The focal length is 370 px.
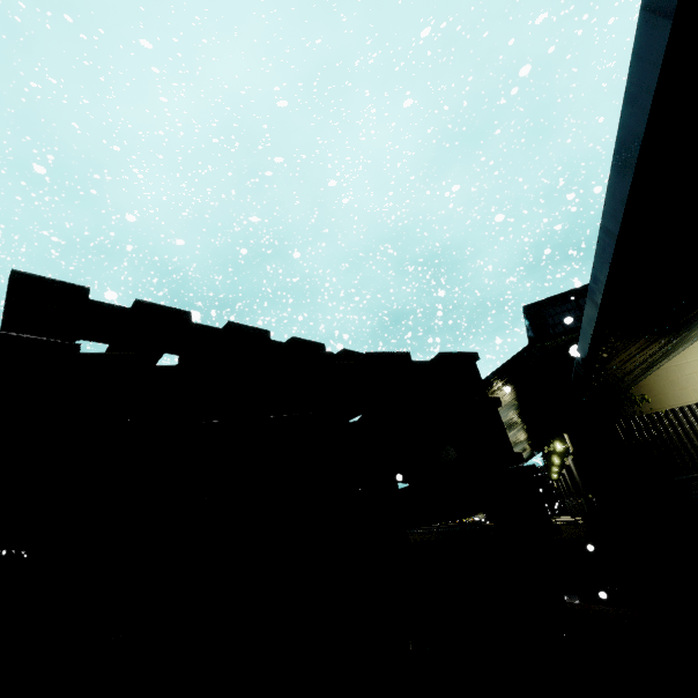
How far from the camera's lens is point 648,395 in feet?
31.2

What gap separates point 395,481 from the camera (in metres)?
1.98

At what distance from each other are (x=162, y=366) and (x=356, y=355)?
93 centimetres

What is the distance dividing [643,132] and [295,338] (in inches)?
87.3

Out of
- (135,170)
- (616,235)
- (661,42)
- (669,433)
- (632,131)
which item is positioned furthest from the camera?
(669,433)

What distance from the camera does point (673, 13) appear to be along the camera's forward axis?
60.9 inches

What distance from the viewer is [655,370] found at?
374 inches

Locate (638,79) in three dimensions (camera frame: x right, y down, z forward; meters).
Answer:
(1.45, -1.36, 1.87)

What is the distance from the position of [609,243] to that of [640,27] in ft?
5.24

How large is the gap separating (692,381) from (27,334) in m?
12.4

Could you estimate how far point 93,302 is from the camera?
1056mm

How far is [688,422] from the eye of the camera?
8.99 metres

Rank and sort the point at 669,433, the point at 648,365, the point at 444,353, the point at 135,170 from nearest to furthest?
the point at 444,353
the point at 135,170
the point at 648,365
the point at 669,433

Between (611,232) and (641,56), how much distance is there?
1339 mm

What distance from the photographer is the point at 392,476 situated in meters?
1.99

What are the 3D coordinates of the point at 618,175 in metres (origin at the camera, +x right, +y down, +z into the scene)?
(1.74, -1.12, 2.41)

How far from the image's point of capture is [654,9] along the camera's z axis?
160 centimetres

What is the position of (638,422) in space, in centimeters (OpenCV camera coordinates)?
(722, 183, 940)

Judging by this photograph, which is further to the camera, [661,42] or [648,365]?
[648,365]

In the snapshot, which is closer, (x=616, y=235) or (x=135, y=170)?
(x=616, y=235)

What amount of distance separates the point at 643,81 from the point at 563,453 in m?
15.9

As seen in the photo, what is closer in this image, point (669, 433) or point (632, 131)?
point (632, 131)

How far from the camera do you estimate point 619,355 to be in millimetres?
5765
